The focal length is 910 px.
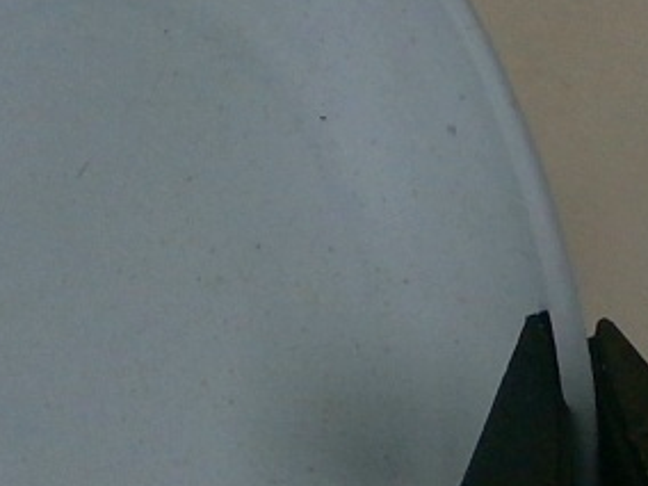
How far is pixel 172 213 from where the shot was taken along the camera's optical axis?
145 millimetres

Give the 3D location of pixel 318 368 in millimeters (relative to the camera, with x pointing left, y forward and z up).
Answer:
(0, 130, -17)

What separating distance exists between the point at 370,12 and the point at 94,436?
0.079 meters

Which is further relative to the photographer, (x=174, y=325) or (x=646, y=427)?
(x=174, y=325)

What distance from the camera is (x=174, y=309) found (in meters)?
0.143

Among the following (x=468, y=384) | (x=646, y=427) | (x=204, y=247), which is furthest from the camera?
(x=204, y=247)

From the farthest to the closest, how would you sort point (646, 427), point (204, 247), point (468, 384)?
point (204, 247) > point (468, 384) > point (646, 427)

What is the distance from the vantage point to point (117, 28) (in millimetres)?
155

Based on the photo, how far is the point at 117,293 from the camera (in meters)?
0.150

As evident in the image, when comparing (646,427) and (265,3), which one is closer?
(646,427)

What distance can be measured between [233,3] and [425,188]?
0.149 ft

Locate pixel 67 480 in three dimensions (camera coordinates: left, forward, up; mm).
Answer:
(39, 154, -37)

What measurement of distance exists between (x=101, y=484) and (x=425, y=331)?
61mm

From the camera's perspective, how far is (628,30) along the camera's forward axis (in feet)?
0.718

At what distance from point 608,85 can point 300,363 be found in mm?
127

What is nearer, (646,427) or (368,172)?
(646,427)

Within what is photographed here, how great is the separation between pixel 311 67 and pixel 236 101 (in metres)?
0.015

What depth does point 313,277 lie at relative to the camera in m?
0.131

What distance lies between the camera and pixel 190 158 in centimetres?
14.4

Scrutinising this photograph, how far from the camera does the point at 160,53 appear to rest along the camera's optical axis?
0.149 m

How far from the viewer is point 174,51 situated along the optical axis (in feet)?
0.485

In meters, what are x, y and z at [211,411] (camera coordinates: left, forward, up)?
(0.016, 0.139, -0.024)
